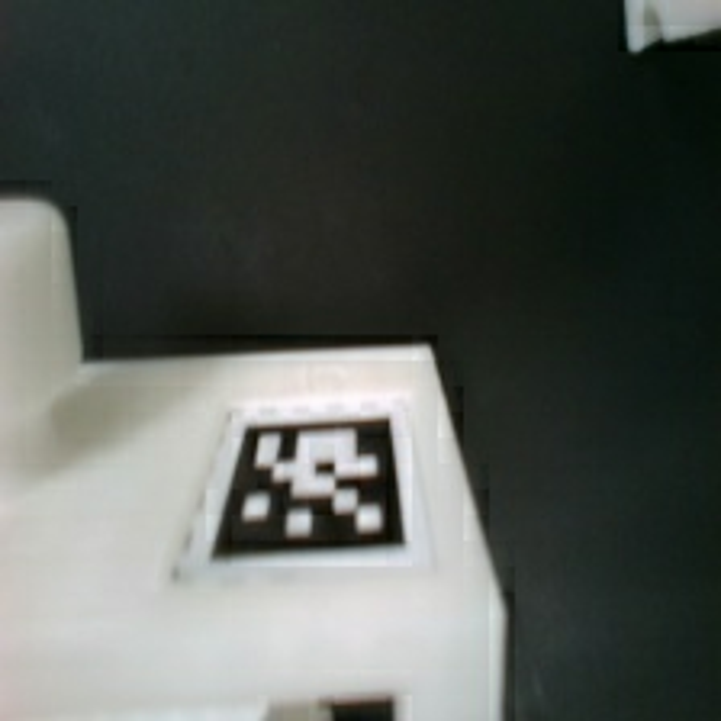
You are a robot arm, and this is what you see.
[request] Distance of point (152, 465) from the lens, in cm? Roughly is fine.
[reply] I'd estimate 7 cm.
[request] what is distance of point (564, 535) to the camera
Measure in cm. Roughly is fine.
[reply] That's 11 cm.
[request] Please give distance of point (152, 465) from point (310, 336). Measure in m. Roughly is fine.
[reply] Best guess: 0.04 m.
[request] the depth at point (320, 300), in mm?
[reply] 98 mm.
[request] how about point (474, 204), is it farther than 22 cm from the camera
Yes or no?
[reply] no
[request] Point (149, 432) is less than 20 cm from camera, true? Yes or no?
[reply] yes
